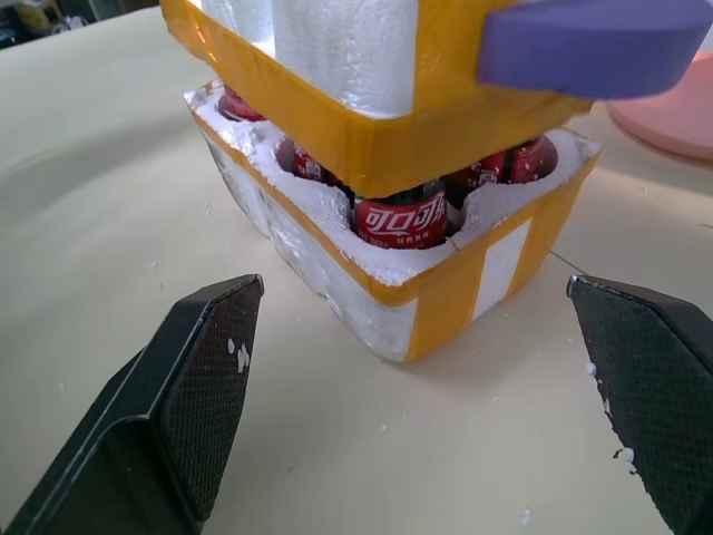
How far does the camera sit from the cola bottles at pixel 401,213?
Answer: Roughly 20.5 centimetres.
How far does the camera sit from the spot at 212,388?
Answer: Roughly 7.2 centimetres.
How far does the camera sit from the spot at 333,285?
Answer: Roughly 25.9 centimetres.
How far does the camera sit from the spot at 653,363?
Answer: Roughly 7.2 centimetres.
